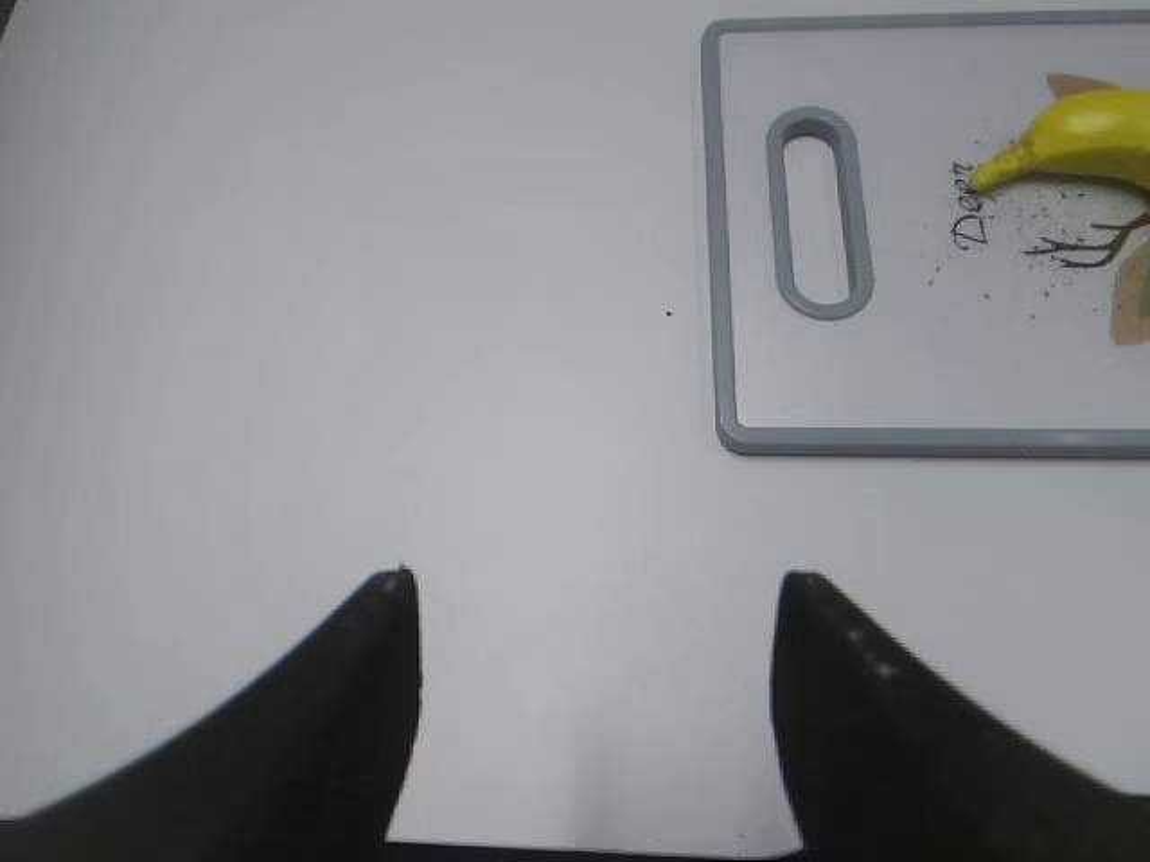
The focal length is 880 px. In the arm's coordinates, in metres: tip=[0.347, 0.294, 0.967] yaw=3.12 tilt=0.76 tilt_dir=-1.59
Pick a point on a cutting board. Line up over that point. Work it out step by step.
Cutting board: at (980, 351)
Spot straight below the gripper: (586, 729)
Error right in the picture ~ 0.158 m
Error up in the picture ~ 0.145 m
Picture right, in the arm's axes = (cos(yaw), sin(yaw)) = (cos(3.12), sin(3.12)) = (-1.000, 0.022)
Picture up, in the arm's axes = (-sin(yaw), cos(yaw)) = (-0.022, -1.000)
Move = error right * picture right + error up * picture up = 0.158 * (-1.000, 0.022) + 0.145 * (-0.022, -1.000) = (-0.161, -0.142) m
New position = tip + move = (0.347, 0.294) + (-0.161, -0.142) = (0.186, 0.152) m
Length of the move = sqrt((-0.161)**2 + (-0.142)**2) = 0.215 m
Already lined up (within 0.02 m)? 0.215 >= 0.02, so no
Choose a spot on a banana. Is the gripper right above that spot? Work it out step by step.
Banana: at (1091, 133)
Spot straight below the gripper: (586, 729)
Error right in the picture ~ 0.208 m
Error up in the picture ~ 0.234 m
Picture right, in the arm's axes = (cos(yaw), sin(yaw)) = (cos(3.12), sin(3.12)) = (-1.000, 0.022)
Picture up, in the arm's axes = (-sin(yaw), cos(yaw)) = (-0.022, -1.000)
Move = error right * picture right + error up * picture up = 0.208 * (-1.000, 0.022) + 0.234 * (-0.022, -1.000) = (-0.213, -0.229) m
New position = tip + move = (0.347, 0.294) + (-0.213, -0.229) = (0.134, 0.065) m
Length of the move = sqrt((-0.213)**2 + (-0.229)**2) = 0.313 m
Lined up (within 0.02 m)? 0.313 >= 0.02, so no
